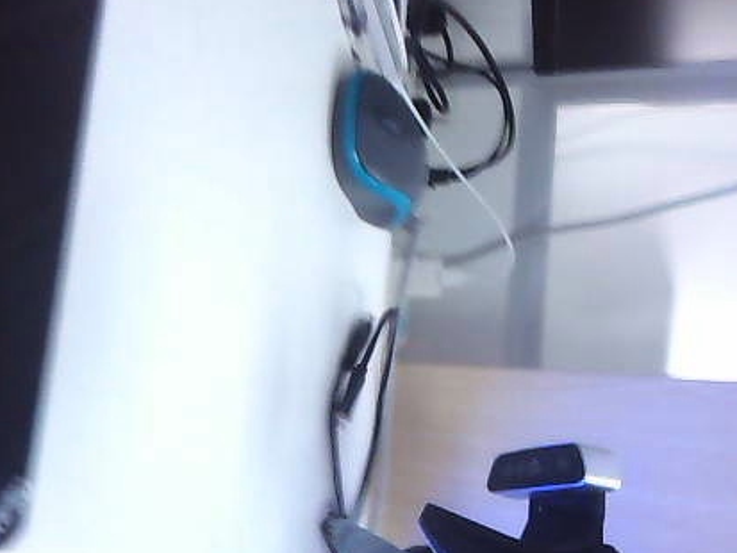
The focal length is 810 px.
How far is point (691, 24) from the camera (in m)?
0.505
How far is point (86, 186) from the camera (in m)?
0.209
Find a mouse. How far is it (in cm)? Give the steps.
Location: (379, 136)
Endpoints: (380, 75), (380, 225)
Span in the image = 225 - 75 = 150 px
Physical span ≈ 8.2 cm
Depth = focal length · physical span / span in the image = 810 · 8.2 / 150 = 44.3 cm
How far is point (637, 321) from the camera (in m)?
0.724
